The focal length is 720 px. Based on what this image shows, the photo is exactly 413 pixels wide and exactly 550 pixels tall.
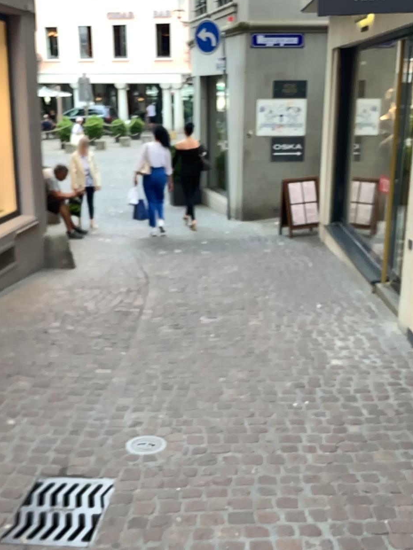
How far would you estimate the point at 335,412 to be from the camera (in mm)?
3948

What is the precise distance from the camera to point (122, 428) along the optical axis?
381cm

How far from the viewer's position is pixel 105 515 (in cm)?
297

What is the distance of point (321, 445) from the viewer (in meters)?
3.54

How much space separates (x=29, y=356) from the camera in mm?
4933

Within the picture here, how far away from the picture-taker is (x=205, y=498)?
3.07 metres

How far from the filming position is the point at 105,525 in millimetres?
2896

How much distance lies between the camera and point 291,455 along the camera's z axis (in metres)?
3.45
